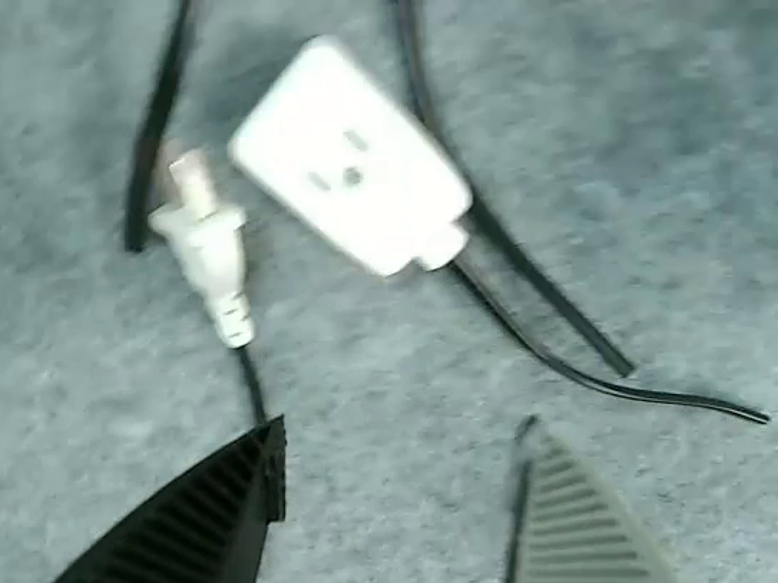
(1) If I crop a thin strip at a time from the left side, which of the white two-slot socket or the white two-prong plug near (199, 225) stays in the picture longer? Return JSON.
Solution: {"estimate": "the white two-slot socket"}
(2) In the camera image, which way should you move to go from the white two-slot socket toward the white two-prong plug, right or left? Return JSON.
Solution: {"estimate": "left"}
